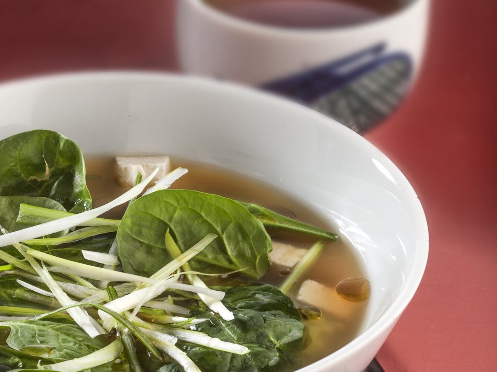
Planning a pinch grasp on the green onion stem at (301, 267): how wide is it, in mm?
4 mm
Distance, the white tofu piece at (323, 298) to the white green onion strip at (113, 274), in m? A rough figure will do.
0.07 m
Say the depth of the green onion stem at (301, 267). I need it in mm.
345 mm
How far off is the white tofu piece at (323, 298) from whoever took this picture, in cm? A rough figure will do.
33 cm
